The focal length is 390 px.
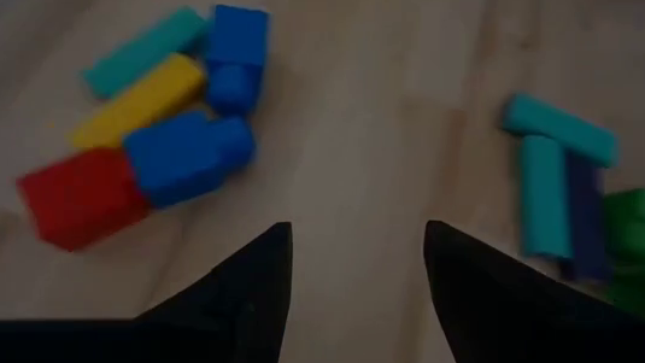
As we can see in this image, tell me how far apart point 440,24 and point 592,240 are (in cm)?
17.9

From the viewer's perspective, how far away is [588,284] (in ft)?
0.74

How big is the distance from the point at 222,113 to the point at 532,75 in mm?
227

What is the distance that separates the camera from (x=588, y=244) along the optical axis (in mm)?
226

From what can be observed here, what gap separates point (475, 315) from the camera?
78mm

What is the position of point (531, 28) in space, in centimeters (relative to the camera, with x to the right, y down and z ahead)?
(16.5, -12.1, 30.4)

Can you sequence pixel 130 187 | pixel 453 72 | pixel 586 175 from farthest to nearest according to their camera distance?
pixel 453 72
pixel 586 175
pixel 130 187

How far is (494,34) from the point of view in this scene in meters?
0.29

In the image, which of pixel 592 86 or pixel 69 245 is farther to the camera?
pixel 592 86

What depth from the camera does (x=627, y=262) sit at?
0.22m

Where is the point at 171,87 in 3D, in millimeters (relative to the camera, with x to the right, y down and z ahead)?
(-84, -52, 217)

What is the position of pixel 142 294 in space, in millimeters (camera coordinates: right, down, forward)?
(-88, 56, 193)

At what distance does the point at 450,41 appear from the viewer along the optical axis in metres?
0.28

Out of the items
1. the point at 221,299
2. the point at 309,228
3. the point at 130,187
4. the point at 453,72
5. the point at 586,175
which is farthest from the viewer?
the point at 453,72

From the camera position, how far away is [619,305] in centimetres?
22.0

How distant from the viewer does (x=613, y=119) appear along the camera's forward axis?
284 mm

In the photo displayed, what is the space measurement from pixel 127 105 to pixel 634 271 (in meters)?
0.29

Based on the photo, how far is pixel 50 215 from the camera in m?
0.17

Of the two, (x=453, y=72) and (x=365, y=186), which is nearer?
(x=365, y=186)

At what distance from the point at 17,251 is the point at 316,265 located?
0.15m

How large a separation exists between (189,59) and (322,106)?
86mm

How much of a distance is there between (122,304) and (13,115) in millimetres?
122

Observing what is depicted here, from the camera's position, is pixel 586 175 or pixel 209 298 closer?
pixel 209 298
